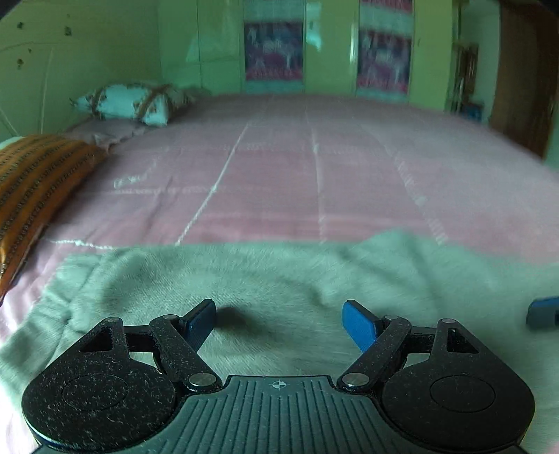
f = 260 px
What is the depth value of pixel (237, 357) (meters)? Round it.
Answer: 0.17 metres
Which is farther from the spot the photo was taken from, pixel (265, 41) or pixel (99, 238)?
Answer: Pixel (265, 41)
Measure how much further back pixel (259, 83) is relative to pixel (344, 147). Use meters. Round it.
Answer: 1.18 metres
